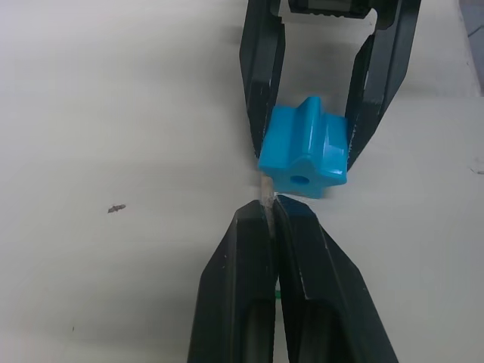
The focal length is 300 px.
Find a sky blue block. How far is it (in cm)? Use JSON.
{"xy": [305, 145], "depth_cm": 10.6}
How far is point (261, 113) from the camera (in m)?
0.110
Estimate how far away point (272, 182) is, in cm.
12.0
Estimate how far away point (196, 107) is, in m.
0.145
